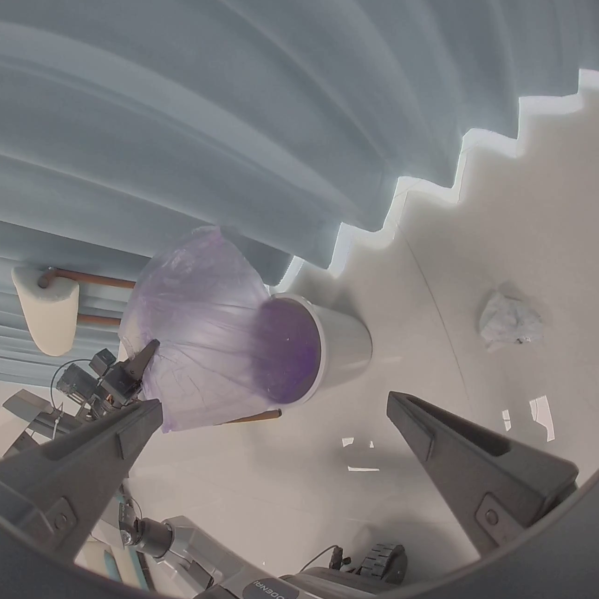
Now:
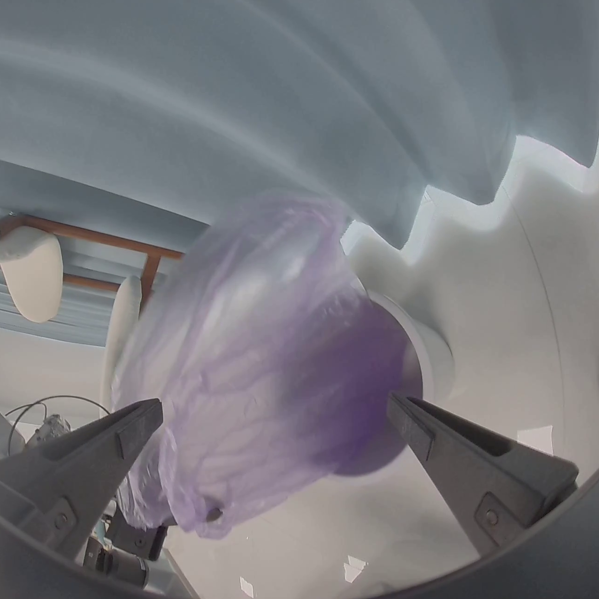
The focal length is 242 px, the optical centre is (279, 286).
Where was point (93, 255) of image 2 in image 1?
[101, 296]
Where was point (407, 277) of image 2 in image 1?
[335, 286]
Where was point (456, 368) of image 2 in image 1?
[374, 342]
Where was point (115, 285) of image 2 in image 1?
[117, 320]
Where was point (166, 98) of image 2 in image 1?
[175, 208]
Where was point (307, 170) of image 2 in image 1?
[251, 233]
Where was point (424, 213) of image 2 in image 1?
[341, 241]
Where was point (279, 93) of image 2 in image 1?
[231, 194]
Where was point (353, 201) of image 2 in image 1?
[283, 244]
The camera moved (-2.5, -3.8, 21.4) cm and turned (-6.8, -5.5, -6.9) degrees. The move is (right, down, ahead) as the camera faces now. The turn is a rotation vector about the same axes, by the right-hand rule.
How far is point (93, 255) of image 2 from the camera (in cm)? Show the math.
Same point in image 1: (101, 296)
Lens distortion: too large to triangulate
Depth by eye: about 56.0 cm
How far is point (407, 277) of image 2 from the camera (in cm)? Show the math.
Same point in image 1: (335, 286)
Lens distortion: too large to triangulate
Depth by eye: about 43.8 cm
